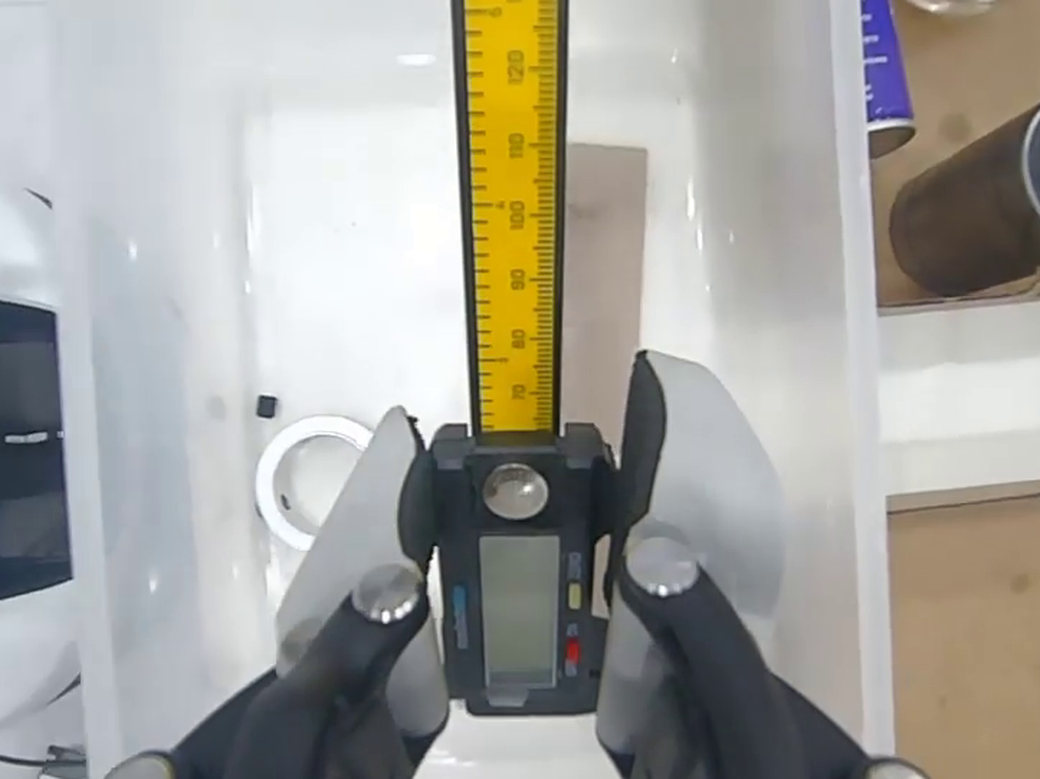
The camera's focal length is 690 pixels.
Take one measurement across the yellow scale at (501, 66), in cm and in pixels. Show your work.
Real size ≈ 1.5 cm
Edges: (456, 66), (564, 66)
Apparent size = 564 − 456 = 108 px
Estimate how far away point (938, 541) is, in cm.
26.9
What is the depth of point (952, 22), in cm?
26.6
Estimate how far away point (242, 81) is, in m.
0.248
